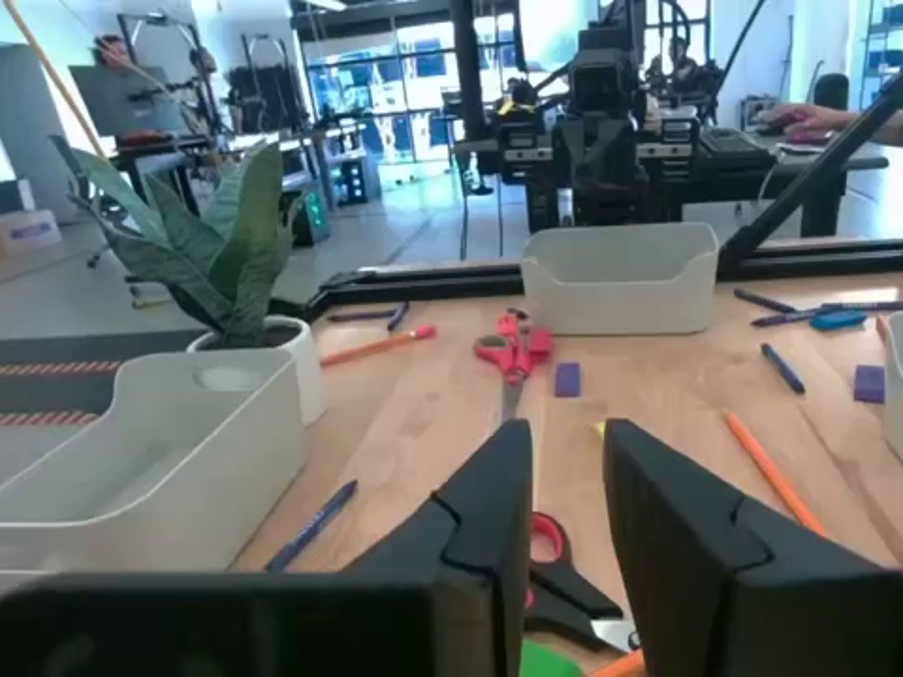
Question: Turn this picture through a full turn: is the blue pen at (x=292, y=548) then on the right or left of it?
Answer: left

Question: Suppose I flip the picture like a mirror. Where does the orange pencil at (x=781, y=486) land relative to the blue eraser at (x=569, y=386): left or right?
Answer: left

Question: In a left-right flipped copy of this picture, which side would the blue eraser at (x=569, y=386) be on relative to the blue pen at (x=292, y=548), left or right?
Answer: left

